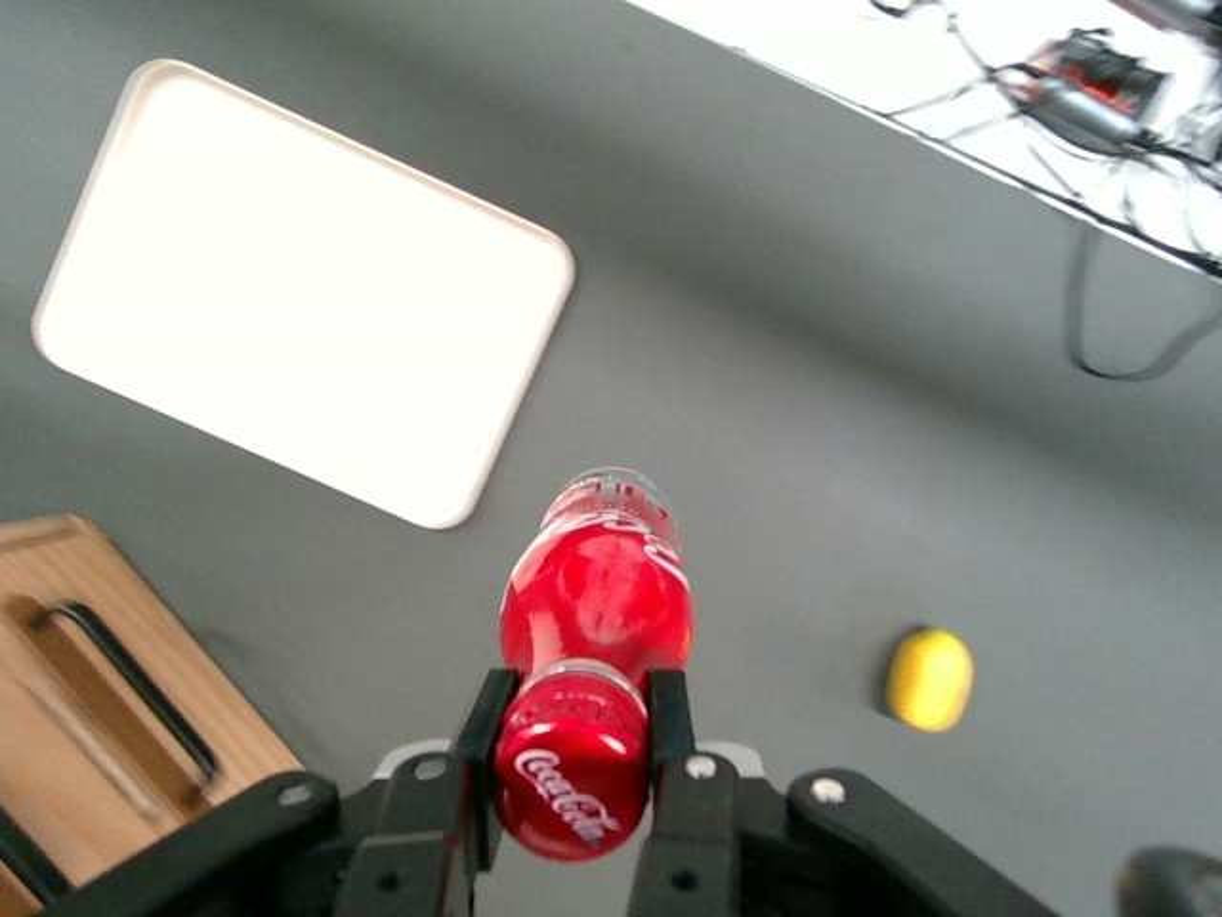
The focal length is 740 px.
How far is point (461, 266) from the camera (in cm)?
61.3
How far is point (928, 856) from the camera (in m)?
0.088
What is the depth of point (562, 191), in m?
0.613
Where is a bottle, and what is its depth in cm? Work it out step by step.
Position in the image: (596, 612)
Opposite edges: (504, 661), (680, 668)
Size in pixels = √((680 − 504)² + (668 − 661)²) = 176 px
True size ≈ 3.8 cm
Distance from the camera = focal length × true size / size in pixels = 740 × 3.8 / 176 = 16.0 cm
